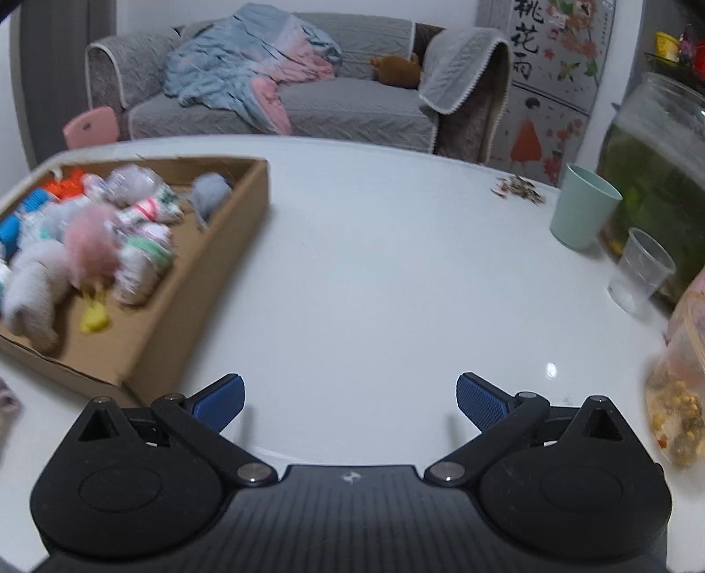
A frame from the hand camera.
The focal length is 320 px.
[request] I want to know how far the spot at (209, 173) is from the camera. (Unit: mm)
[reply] 275
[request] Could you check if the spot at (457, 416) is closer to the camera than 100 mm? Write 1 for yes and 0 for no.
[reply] 0
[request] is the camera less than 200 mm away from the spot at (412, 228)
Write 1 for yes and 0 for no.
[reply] 0
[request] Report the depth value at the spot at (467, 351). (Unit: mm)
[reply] 200
